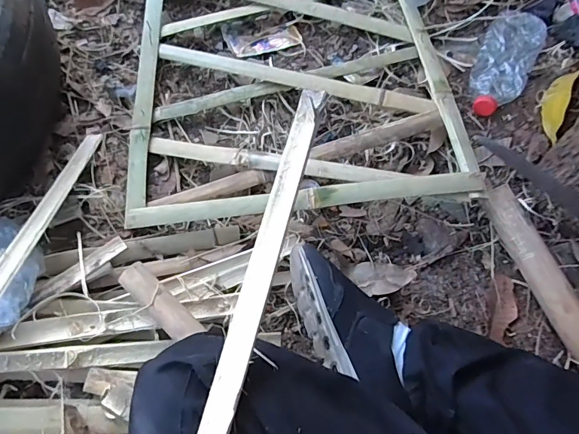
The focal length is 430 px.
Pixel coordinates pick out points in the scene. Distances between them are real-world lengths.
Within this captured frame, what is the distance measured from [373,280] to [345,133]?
0.260 m

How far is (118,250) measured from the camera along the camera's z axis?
56.6 centimetres

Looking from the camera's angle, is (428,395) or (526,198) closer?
(428,395)

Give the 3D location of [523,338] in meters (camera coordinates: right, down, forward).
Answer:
(0.316, 0.165, 0.603)

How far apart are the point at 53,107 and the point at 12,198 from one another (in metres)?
0.156

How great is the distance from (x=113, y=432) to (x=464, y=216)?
1.855 feet

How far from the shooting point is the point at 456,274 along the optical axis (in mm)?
635

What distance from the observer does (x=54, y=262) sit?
1.887 feet

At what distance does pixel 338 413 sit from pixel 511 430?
0.168 m

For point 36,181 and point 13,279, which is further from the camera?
point 36,181

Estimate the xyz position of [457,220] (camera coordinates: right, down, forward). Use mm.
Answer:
(251, 5, 663)

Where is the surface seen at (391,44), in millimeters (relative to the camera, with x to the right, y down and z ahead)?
(178, -304, 768)

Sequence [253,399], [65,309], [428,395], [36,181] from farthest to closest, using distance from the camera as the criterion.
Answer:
[36,181] > [65,309] > [428,395] > [253,399]

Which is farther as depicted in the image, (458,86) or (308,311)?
(458,86)

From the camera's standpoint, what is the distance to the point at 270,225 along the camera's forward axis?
1.324ft

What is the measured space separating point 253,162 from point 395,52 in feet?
1.111

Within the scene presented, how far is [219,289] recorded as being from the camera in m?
0.561

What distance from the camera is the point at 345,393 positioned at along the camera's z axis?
440 mm

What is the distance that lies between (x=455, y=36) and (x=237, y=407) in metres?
0.746

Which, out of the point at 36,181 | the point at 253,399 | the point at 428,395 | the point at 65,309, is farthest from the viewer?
the point at 36,181

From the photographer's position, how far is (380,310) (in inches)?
21.60

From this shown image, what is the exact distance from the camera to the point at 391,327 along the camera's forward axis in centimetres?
53.2

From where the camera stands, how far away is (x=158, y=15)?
733 mm
